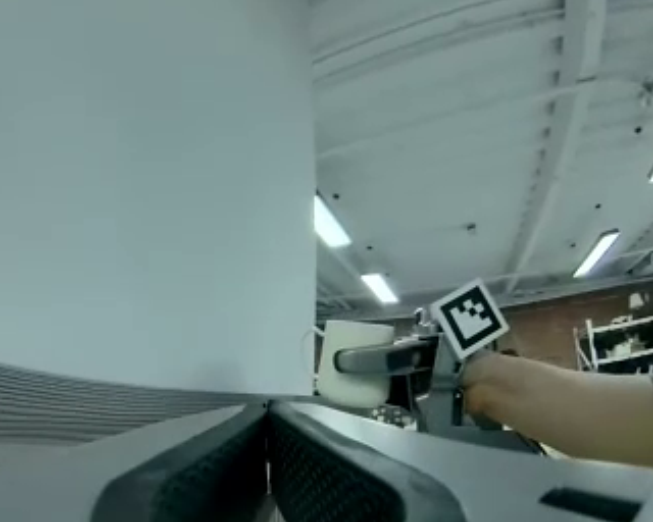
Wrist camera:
viewer distance to point (329, 76) - 155.6 cm.
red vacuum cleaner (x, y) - Red vacuum cleaner not visible.
point (521, 235) ↔ point (370, 310) distance - 248.3 cm.
